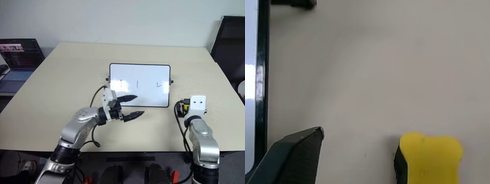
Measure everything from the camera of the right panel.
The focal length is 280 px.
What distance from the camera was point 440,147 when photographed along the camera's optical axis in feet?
0.540

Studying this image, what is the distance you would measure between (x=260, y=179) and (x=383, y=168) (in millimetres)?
123

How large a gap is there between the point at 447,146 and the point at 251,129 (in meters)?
0.111

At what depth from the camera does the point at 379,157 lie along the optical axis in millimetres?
181

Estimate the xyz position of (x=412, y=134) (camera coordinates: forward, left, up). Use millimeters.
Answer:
(169, -28, -26)

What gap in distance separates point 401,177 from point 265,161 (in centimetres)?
10.3

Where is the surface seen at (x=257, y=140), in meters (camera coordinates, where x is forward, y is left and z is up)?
(0.137, 0.054, -0.024)

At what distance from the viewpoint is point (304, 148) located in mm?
83

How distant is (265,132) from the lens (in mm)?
142

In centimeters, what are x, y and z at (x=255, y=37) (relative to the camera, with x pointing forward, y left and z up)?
(15.1, 5.9, 2.9)

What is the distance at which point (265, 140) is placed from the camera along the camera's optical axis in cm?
14.0

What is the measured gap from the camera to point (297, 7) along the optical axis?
22.8 cm

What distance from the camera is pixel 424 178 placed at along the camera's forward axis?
15.3 cm

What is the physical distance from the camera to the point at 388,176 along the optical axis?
6.88 inches

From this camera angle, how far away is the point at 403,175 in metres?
0.155

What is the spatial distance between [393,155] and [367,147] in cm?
1.8
